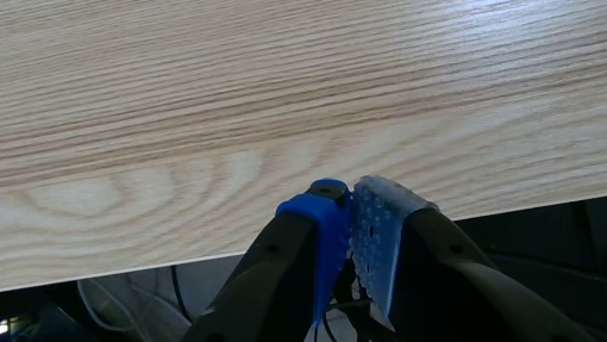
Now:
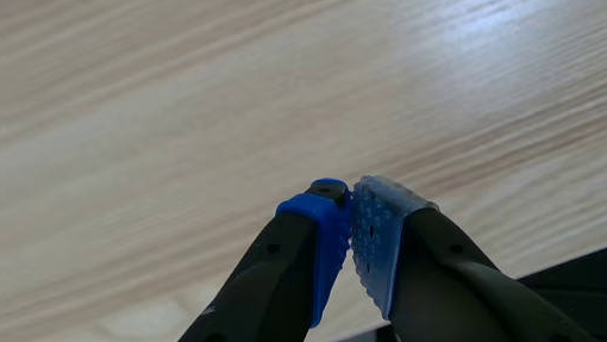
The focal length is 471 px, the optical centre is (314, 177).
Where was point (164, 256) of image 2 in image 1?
[108, 131]
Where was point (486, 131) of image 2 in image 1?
[478, 56]
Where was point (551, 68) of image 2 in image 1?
[564, 0]
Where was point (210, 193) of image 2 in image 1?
[168, 72]
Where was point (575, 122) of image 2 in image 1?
[576, 63]
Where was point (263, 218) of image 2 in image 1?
[220, 108]
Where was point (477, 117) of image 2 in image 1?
[472, 39]
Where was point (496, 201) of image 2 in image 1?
[473, 133]
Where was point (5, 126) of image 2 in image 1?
out of view
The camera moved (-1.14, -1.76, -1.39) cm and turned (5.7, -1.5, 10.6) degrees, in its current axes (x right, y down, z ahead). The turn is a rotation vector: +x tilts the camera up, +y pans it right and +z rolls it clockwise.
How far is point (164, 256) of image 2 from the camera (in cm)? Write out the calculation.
Match in image 1: (108, 131)
Lens distortion: small
Corrected for the turn = (108, 131) rotated by (-5.7, 1.5, -10.6) degrees = (122, 215)
Shift in x = 122 − 164 = -42 px
Pixels from centre = 122 − 314 = -192 px
Depth = (focal length × move right − pixels from centre × move ahead) ÷ shift = (471 × (-1.14) − (-192) × (-1.39)) ÷ (-42) = (-536.94 − 266.88) ÷ (-42) = -803.82 ÷ (-42) = 19.1 cm
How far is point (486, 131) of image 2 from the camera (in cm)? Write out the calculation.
Match in image 1: (478, 56)
Lens distortion: small
Corrected for the turn = (478, 56) rotated by (-5.7, 1.5, -10.6) degrees = (467, 75)
Shift in y = 75 − 131 = -56 px
Pixels from centre = 75 − 177 = -102 px
Depth = (focal length × move down − pixels from centre × move ahead) ÷ shift = (471 × (-1.76) − (-102) × (-1.39)) ÷ (-56) = (-828.96 − 141.78) ÷ (-56) = -970.74 ÷ (-56) = 17.3 cm
